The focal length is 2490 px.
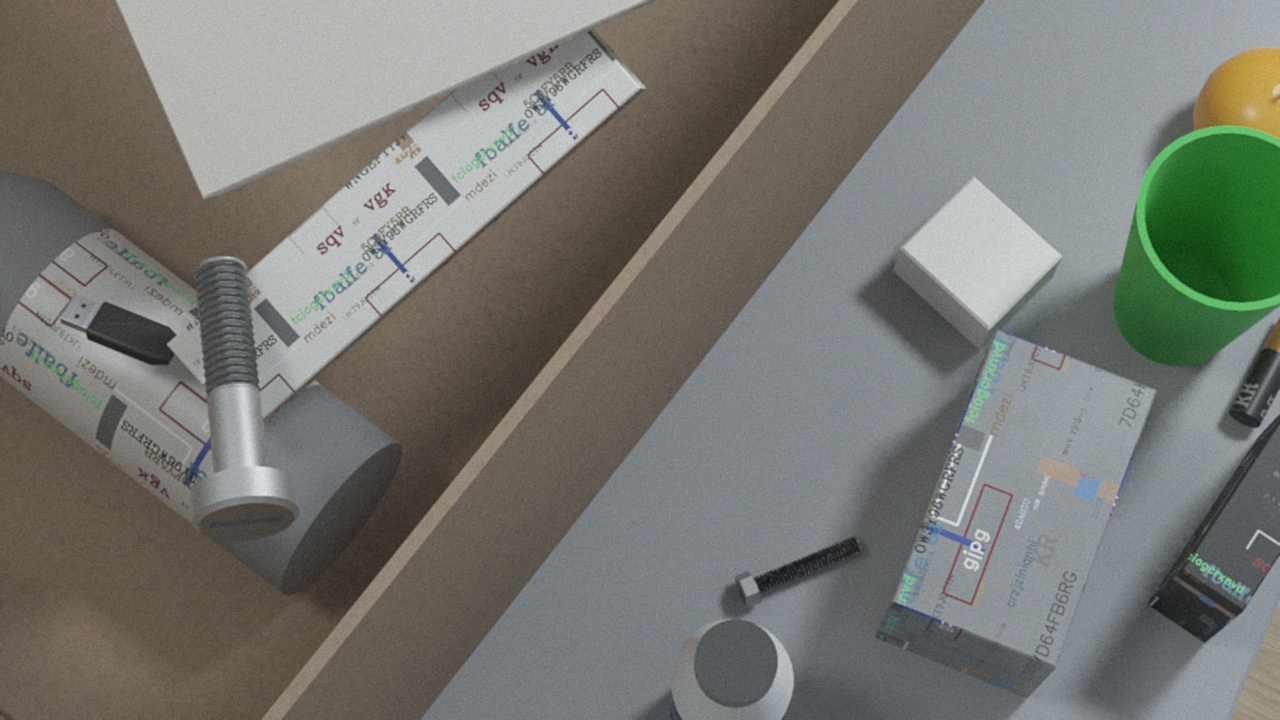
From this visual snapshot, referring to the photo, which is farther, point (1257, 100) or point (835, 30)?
point (1257, 100)

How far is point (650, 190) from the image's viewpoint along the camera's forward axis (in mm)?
1084

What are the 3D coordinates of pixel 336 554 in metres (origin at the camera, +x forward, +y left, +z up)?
(1.031, 0.125, -0.080)

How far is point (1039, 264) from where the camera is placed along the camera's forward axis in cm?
104.4

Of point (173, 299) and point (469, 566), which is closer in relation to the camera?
point (469, 566)

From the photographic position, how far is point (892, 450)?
3.456 feet

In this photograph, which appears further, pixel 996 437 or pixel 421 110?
pixel 421 110

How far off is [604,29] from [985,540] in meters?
0.298

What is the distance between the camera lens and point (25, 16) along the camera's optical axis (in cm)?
110.8

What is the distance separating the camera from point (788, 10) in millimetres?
1108

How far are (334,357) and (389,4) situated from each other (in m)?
0.135

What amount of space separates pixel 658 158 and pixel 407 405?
15.4 centimetres

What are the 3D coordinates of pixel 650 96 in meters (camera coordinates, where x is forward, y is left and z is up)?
(1.096, -0.005, 0.116)

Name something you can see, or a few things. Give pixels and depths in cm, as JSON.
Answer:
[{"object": "bottle", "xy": [731, 674], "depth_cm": 89.2}, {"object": "box", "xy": [1016, 515], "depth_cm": 96.8}]

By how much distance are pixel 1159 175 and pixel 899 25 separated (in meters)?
0.119

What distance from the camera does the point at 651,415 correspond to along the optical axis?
41.00 inches

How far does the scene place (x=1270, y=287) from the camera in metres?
1.016

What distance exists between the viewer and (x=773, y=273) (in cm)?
107.6
